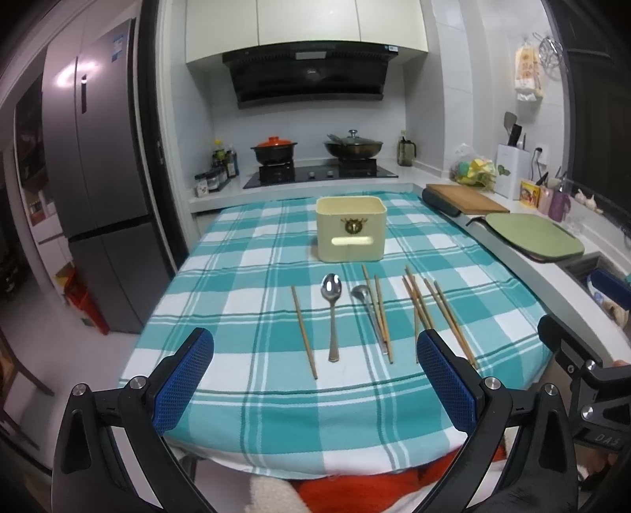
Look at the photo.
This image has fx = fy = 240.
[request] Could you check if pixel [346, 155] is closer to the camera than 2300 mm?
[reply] yes
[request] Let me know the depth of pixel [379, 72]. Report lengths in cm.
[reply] 103.8 cm
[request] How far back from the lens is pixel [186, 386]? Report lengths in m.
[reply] 0.078 m
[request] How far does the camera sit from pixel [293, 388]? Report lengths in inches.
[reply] 11.8 in
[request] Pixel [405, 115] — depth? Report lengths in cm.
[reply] 132.2 cm
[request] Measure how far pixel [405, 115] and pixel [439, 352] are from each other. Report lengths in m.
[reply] 1.687 m
